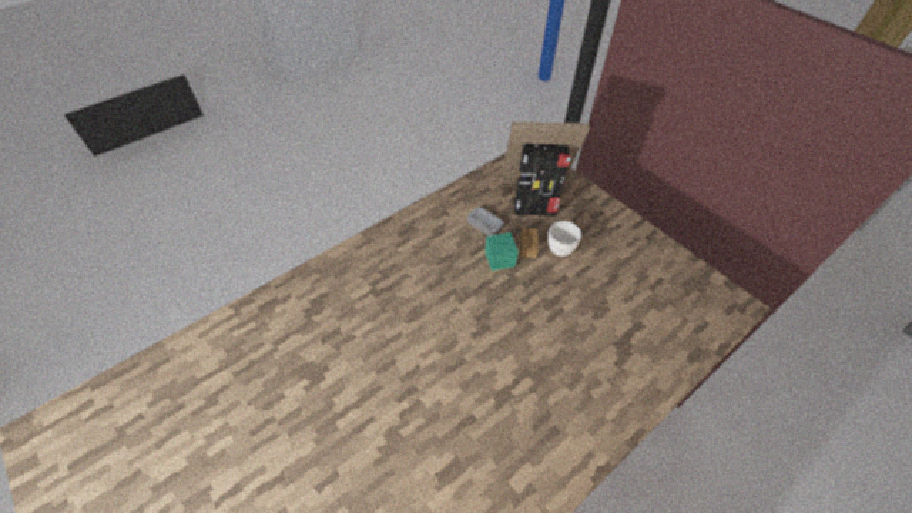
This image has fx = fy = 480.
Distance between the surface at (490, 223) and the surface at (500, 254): 13.0 cm
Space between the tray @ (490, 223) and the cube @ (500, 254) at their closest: 3.7 cm
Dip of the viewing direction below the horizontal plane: 52 degrees
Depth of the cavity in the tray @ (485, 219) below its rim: 0.8 cm
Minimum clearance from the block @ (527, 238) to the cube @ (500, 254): 1.9 cm
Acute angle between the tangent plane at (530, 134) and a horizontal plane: 72 degrees
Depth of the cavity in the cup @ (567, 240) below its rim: 4.2 cm
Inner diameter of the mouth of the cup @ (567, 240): 6.0 cm
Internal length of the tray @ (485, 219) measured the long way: 6.3 cm
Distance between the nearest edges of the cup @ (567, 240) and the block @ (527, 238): 2.2 cm
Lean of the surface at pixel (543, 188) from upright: 0 degrees
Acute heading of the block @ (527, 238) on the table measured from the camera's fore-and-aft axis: 4 degrees
